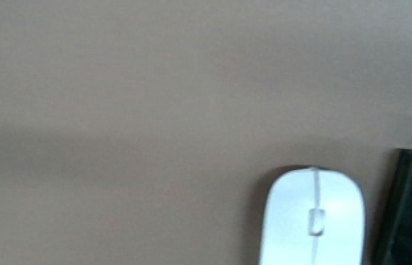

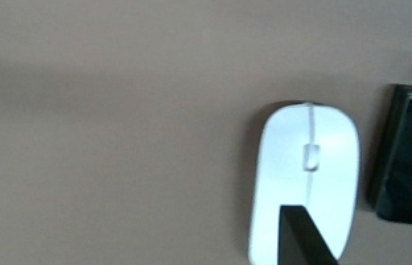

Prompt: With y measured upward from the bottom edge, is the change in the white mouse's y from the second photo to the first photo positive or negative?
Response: negative

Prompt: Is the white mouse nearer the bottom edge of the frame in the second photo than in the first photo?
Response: no

